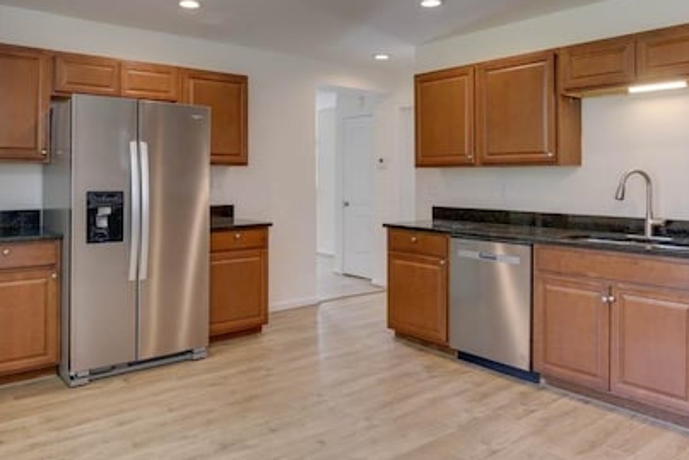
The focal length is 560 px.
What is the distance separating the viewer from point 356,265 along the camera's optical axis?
7.12 metres

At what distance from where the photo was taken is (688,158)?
11.4 ft

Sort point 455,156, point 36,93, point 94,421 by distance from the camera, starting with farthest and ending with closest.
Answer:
point 455,156 → point 36,93 → point 94,421

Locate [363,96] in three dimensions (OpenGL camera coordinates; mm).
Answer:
(214, 1574, -6509)

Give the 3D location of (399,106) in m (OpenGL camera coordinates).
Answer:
(0.60, 1.37, -6.17)

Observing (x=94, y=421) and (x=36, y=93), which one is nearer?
(x=94, y=421)

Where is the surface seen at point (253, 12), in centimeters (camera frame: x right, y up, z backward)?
(-65, 156, -387)

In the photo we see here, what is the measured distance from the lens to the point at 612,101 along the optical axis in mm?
3787

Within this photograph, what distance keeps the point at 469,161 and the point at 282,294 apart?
88.1 inches

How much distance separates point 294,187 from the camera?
544cm

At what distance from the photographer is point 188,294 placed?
3932 mm

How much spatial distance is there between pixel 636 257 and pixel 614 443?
0.93m

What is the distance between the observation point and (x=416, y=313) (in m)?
4.27

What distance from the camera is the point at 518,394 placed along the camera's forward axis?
3483mm

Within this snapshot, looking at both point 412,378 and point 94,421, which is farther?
point 412,378

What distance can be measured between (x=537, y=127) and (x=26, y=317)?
3516 millimetres

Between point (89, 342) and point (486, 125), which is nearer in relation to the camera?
point (89, 342)

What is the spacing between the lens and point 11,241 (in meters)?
3.28

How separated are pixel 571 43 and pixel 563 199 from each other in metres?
1.09

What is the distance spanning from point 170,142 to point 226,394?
1660 millimetres

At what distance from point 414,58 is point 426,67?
493 millimetres

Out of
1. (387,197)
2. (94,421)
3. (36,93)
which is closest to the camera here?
(94,421)

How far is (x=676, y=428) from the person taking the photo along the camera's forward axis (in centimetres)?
305
